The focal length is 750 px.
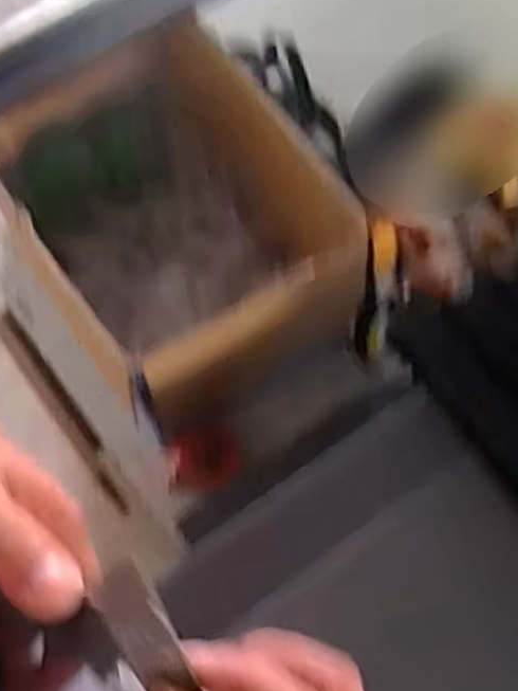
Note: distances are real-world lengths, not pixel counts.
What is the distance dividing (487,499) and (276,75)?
0.61 meters

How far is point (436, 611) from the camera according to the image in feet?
1.59

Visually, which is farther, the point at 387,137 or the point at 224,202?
the point at 387,137

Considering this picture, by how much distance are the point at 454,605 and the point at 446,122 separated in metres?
0.58

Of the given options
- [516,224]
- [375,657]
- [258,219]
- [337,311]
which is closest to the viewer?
[375,657]

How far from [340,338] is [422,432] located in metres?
0.22

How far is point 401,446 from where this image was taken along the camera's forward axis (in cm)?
51.1

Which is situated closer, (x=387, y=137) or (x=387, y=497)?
(x=387, y=497)

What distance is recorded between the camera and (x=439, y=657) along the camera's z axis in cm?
48.0

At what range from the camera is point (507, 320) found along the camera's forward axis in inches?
22.32

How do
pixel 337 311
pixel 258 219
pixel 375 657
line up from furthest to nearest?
pixel 258 219, pixel 337 311, pixel 375 657

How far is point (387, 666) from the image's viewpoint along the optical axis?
1.568 ft

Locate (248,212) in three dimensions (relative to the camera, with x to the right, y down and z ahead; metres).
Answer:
(-0.011, -0.129, 0.778)

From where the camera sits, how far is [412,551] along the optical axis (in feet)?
1.61

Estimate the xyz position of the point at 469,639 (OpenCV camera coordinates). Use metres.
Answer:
(0.139, 0.193, 0.480)

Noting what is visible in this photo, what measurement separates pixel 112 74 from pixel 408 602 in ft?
1.73

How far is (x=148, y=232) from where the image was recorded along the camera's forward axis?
0.81 meters

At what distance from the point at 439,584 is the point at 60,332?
491 mm

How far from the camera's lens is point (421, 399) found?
0.52 m

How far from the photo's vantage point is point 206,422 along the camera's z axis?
0.72 metres

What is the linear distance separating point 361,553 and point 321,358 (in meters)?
0.27

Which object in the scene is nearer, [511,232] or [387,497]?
[387,497]

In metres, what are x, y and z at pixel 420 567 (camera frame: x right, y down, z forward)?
(0.107, 0.147, 0.488)
